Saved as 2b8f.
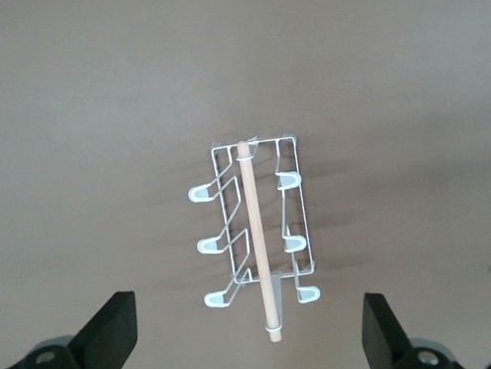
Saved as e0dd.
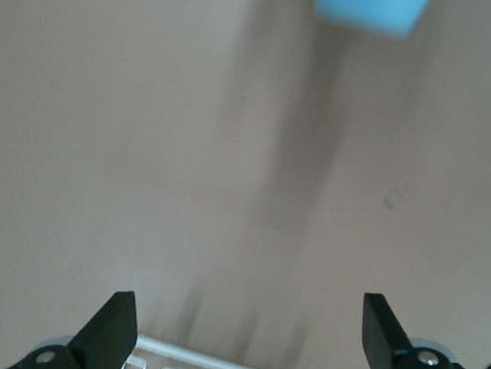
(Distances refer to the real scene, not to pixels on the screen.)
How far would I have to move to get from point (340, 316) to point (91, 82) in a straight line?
Roughly 47 cm.
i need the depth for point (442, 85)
Roughly 51 cm.
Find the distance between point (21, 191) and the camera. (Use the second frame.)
Roughly 52 cm.
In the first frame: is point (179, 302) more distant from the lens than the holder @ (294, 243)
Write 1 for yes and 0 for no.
1
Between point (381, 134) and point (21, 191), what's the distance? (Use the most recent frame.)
Roughly 48 cm.
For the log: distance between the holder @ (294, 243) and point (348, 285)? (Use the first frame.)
Roughly 23 cm.
